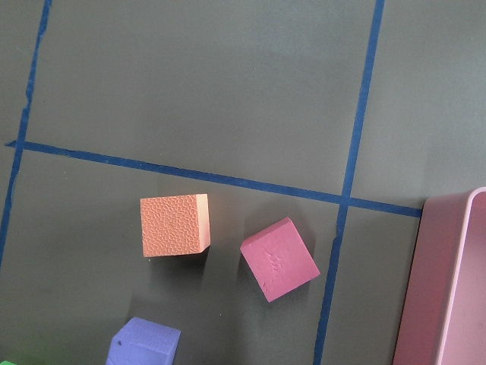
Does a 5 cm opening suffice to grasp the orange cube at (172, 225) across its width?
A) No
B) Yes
A) No
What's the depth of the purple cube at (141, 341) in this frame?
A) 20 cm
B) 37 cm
B) 37 cm
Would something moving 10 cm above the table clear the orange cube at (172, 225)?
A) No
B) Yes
B) Yes
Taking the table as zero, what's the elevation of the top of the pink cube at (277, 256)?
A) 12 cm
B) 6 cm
B) 6 cm
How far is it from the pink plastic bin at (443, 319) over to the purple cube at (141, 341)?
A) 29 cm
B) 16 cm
A) 29 cm
